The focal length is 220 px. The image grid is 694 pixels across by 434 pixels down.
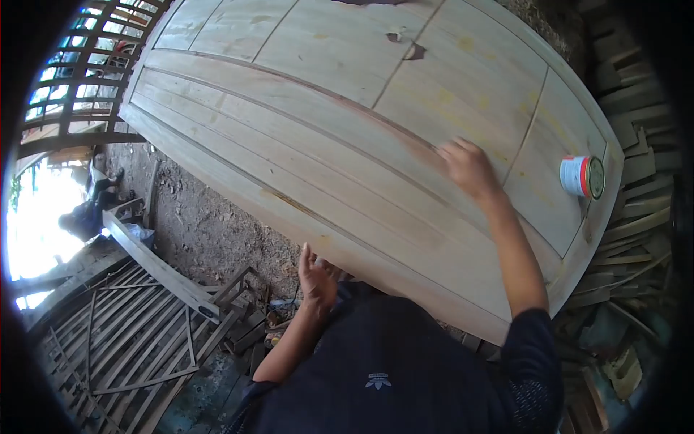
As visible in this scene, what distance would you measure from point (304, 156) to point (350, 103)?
153 millimetres

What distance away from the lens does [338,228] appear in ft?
1.592

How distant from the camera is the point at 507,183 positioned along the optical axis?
40.8cm

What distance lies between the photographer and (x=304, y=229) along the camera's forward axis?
49.6 centimetres

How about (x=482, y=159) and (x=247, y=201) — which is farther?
(x=247, y=201)

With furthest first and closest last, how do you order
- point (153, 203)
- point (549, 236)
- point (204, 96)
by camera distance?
point (153, 203), point (204, 96), point (549, 236)

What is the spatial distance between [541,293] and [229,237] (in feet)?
5.790

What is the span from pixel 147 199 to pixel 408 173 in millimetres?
2392

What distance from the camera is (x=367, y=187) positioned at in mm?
459

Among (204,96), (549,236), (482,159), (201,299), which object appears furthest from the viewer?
(201,299)

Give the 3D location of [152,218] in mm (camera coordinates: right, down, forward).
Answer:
(-1991, -50, 1567)

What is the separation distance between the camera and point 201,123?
0.465 metres

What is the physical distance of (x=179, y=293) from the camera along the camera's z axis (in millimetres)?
1130

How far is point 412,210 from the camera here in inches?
18.02

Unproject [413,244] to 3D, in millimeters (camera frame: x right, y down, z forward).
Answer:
(138, 45, 472)

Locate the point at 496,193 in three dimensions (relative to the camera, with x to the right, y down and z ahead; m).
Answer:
(0.261, -0.055, 0.334)

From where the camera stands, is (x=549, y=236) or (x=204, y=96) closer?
(x=549, y=236)

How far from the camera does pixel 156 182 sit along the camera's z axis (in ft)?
4.741

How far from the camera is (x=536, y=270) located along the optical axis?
289 mm

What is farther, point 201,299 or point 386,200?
point 201,299

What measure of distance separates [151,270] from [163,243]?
59.6 centimetres

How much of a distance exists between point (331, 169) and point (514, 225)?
0.384 m

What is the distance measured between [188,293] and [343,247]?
126.2cm
